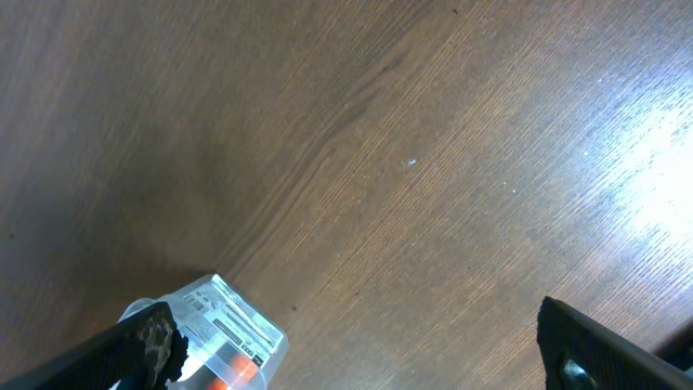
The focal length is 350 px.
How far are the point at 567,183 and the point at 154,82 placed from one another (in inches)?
15.08

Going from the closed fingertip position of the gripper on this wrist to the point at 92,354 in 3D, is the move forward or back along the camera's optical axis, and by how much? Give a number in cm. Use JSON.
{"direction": "back", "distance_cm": 2.9}

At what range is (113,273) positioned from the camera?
39.1cm

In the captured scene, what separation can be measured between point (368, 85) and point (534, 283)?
0.22m

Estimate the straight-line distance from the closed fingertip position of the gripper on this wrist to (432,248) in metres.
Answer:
0.23

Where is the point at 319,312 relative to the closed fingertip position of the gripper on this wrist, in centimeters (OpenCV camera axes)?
(-2.3, 8.1, 24.8)

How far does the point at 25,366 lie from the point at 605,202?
67.1 centimetres

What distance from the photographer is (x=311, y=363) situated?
35.4cm

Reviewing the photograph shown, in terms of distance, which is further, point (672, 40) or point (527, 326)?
point (527, 326)

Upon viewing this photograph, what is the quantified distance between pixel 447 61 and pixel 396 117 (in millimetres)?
59

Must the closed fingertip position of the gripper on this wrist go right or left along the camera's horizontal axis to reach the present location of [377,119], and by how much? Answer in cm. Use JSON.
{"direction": "right", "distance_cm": 2.9}

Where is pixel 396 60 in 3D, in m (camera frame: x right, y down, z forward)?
(0.044, -0.110, 0.290)

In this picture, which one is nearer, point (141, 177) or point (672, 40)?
point (672, 40)

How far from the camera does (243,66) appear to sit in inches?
12.58

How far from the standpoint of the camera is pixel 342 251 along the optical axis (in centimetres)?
32.8

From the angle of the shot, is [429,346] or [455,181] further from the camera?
[429,346]

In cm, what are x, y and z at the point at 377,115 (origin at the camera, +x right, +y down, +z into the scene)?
(2.9, -6.7, 30.1)

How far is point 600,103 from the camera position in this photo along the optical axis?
264mm

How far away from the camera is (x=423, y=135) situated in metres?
0.29

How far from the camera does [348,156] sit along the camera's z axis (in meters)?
0.31

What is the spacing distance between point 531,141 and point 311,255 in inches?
8.41

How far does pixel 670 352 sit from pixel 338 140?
1.054ft

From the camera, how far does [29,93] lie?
37.7 centimetres

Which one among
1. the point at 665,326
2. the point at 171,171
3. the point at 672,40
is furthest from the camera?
the point at 171,171

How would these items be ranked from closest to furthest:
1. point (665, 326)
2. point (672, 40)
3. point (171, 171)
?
point (672, 40) < point (665, 326) < point (171, 171)

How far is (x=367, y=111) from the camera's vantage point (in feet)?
0.99

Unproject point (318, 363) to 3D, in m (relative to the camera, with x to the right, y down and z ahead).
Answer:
(-0.025, 0.171, 0.353)
